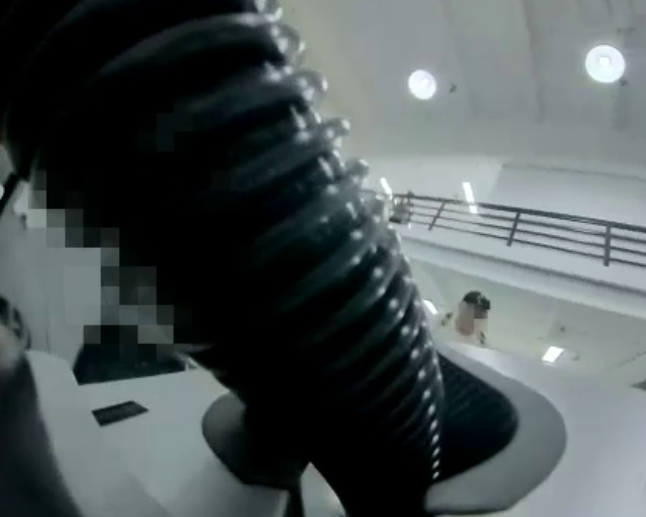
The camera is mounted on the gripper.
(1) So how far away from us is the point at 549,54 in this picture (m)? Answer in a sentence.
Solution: The camera's distance to the point at 549,54 comes out to 1.71 m.
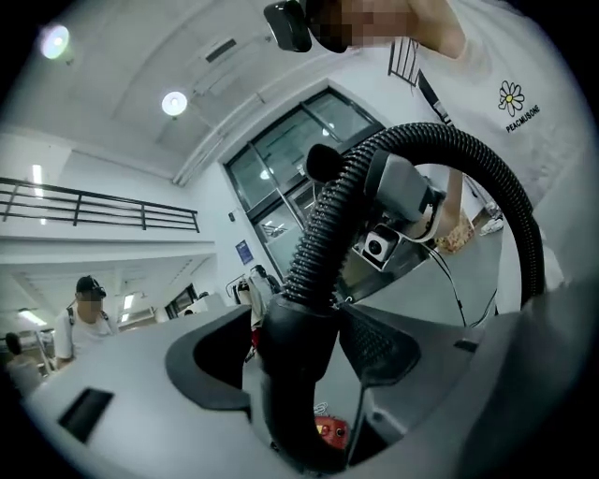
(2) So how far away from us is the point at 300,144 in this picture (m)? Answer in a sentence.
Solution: The camera's distance to the point at 300,144 comes out to 2.92 m.
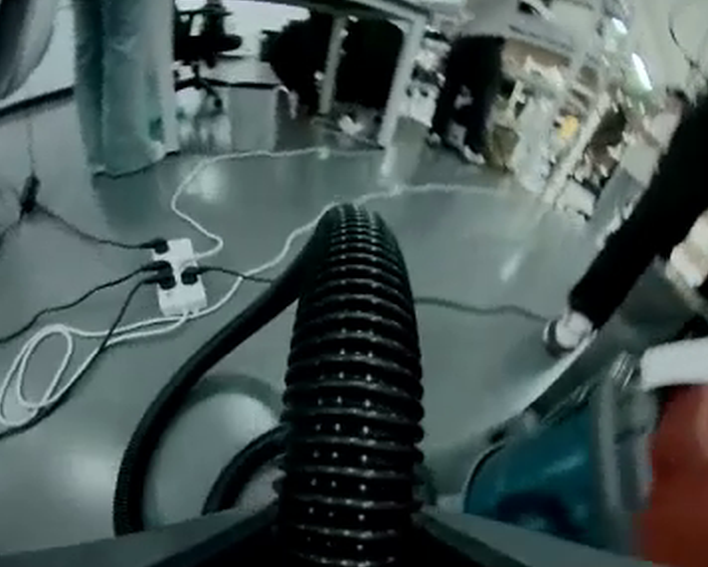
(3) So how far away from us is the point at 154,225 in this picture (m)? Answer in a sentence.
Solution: The camera's distance to the point at 154,225 comes out to 0.78 m.
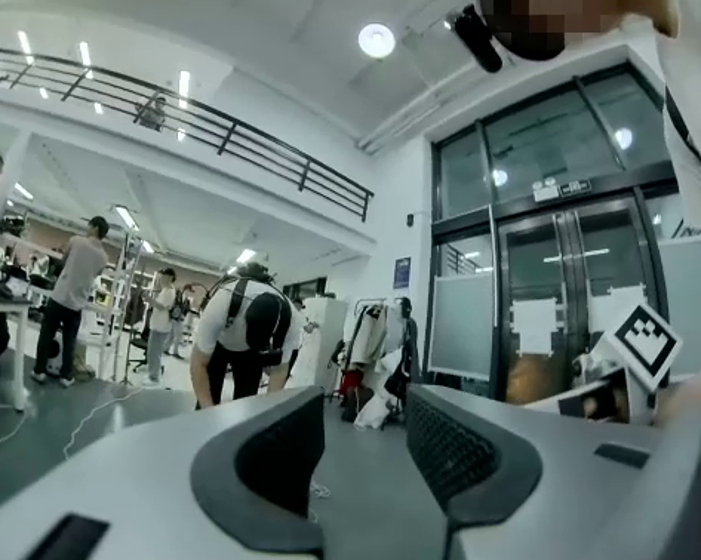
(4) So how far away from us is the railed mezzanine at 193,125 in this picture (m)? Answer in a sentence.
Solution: The camera's distance to the railed mezzanine at 193,125 comes out to 2.38 m.
